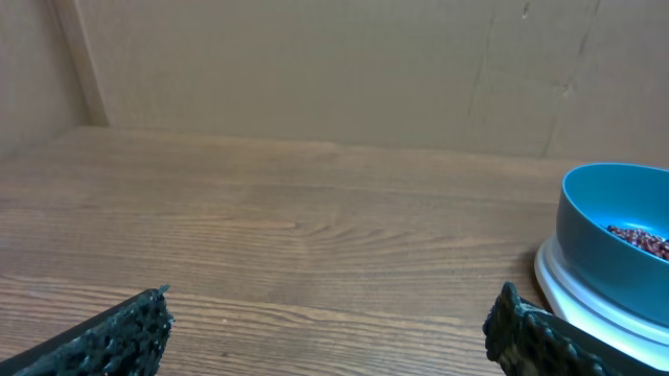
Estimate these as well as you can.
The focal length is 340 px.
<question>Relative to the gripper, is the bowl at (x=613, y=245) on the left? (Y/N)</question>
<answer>N</answer>
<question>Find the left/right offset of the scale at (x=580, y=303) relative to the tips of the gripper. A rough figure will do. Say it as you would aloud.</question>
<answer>right: two hundred two millimetres</answer>
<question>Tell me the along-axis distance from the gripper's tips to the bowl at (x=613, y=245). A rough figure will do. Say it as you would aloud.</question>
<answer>one hundred twenty-two millimetres</answer>
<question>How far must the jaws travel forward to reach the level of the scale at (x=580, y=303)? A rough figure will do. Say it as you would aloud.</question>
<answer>one hundred thirty-six millimetres</answer>
